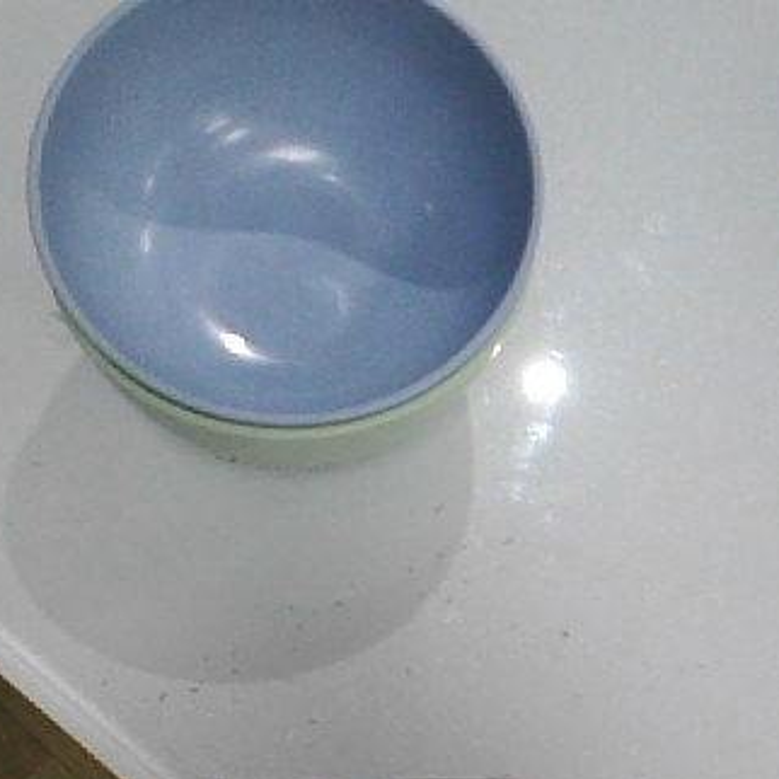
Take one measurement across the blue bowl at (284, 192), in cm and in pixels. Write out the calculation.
True span ~ 13.1 cm
Edges: (32, 214), (535, 214)
Span in the image = 535 - 32 = 503 px
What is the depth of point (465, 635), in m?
0.341
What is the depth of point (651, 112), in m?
0.419
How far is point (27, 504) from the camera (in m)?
0.356
